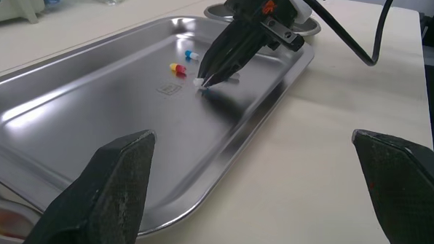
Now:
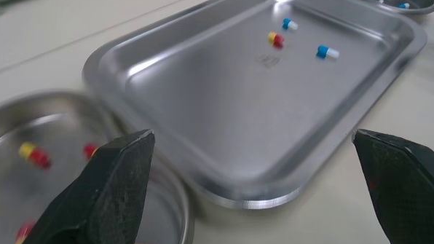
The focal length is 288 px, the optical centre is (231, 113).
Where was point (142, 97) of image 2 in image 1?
[19, 142]
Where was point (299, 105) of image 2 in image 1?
[202, 126]
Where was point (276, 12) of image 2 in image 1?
[179, 48]
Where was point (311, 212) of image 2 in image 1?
[219, 230]
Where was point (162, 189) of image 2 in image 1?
hidden
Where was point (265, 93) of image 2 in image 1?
[166, 119]
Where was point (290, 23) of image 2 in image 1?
[192, 54]
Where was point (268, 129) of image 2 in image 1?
[169, 153]
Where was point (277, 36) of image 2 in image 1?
[178, 66]
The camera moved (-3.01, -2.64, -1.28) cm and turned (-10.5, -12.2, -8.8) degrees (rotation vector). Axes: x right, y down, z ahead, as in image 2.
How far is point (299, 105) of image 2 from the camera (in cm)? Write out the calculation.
In image 1: (202, 126)
Lens distortion: small
With the camera's turn undone = (202, 126) rotated by (10.5, 12.2, 8.8) degrees = (266, 73)
Disparity in x = 266 − 299 = -33 px
Pixels from centre = 266 − 231 = 35 px
Depth = (focal length × move right − pixels from centre × move ahead) ÷ disparity = (288 × (-3.01) − 35 × (-1.28)) ÷ (-33) = (-866.88 − (-44.8)) ÷ (-33) = -822.08 ÷ (-33) = 24.9 cm
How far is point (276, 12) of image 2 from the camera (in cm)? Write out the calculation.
In image 1: (179, 48)
Lens distortion: small
With the camera's turn undone = (179, 48) rotated by (10.5, 12.2, 8.8) degrees = (255, -12)
Disparity in y = -12 − 12 = -24 px
Pixels from centre = -12 − 113 = -125 px
Depth = (focal length × move down − pixels from centre × move ahead) ÷ disparity = (288 × (-2.64) − (-125) × (-1.28)) ÷ (-24) = (-760.32 − 160) ÷ (-24) = -920.32 ÷ (-24) = 38.3 cm
